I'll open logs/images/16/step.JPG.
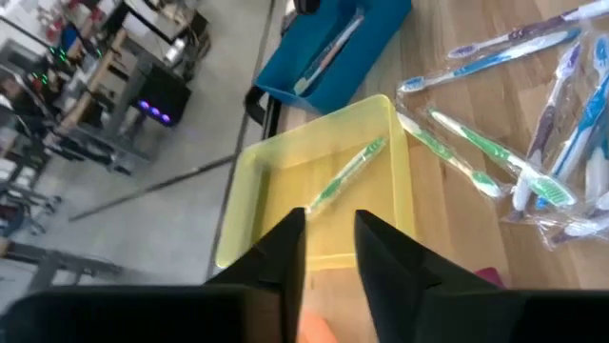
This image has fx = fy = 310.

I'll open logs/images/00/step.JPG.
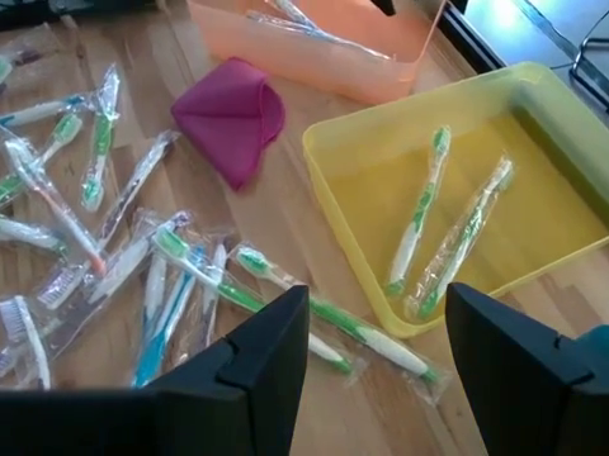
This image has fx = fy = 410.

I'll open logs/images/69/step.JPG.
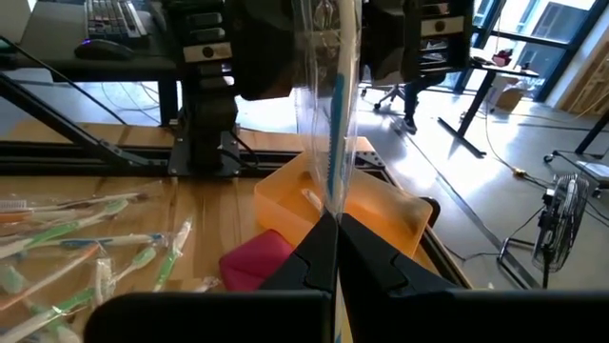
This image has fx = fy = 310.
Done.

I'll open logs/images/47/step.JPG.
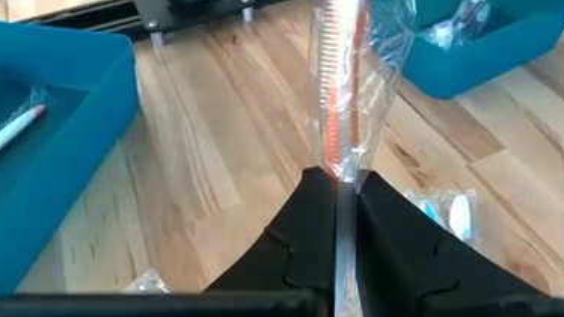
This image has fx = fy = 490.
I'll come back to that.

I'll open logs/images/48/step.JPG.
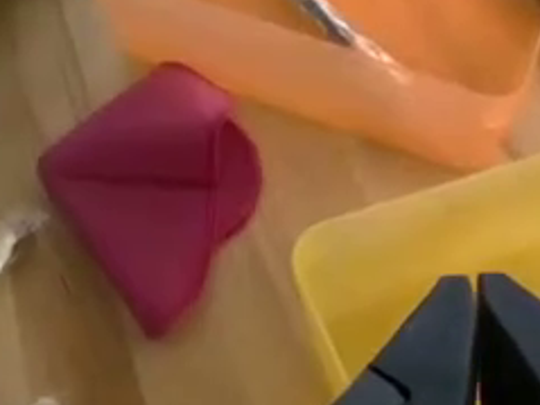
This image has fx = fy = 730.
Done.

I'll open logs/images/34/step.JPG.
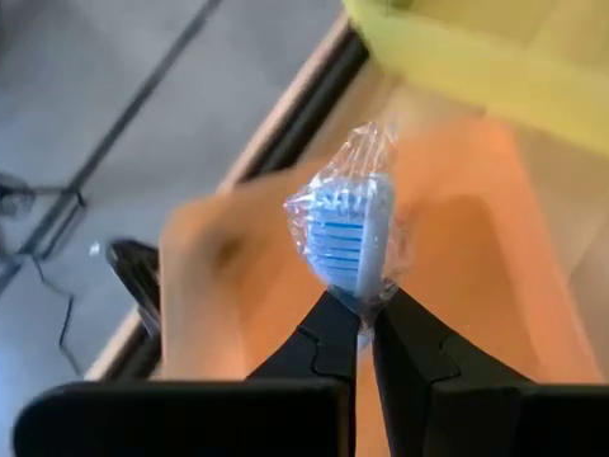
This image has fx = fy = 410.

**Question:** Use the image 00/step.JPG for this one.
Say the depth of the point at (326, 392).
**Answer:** 30 cm.

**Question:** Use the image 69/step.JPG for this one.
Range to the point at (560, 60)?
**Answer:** 440 cm.

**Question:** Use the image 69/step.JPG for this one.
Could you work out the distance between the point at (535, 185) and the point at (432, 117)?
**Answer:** 129 cm.

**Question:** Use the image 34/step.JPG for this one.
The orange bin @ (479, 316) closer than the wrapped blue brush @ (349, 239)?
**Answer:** No.

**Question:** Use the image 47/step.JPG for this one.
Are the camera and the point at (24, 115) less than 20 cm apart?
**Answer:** No.

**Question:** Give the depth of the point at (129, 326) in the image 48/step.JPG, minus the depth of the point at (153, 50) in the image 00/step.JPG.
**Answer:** -13 cm.

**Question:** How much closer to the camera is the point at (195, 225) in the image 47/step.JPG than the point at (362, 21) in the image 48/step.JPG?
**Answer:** 10 cm.

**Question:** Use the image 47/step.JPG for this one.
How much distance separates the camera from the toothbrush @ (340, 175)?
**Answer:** 10 cm.

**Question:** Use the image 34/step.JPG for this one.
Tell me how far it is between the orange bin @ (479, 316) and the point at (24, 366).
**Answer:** 172 cm.

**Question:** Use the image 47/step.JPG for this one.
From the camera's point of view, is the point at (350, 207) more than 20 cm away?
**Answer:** No.

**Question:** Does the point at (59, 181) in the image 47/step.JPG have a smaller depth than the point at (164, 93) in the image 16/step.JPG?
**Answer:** Yes.

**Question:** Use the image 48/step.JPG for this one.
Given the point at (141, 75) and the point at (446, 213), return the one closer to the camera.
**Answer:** The point at (446, 213).

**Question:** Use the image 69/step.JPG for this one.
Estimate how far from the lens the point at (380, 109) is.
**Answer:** 353 cm.

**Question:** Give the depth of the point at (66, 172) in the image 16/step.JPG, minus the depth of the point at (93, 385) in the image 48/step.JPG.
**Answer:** 484 cm.

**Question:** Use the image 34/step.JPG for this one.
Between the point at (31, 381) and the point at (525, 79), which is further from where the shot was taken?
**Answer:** The point at (31, 381).

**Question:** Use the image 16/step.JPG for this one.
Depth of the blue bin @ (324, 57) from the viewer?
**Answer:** 59 cm.

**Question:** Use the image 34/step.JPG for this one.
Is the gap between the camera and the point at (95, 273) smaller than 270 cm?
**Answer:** Yes.

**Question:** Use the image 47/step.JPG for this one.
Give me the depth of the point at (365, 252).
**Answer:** 8 cm.

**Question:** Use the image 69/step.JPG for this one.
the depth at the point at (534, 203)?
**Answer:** 239 cm.

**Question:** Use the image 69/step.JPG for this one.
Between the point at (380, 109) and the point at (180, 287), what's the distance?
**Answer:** 339 cm.

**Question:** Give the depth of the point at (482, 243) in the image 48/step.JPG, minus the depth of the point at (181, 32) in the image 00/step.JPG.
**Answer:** -15 cm.

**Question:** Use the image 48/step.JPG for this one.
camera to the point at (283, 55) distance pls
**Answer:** 39 cm.

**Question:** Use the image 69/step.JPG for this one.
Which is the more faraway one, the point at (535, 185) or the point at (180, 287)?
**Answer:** The point at (535, 185).

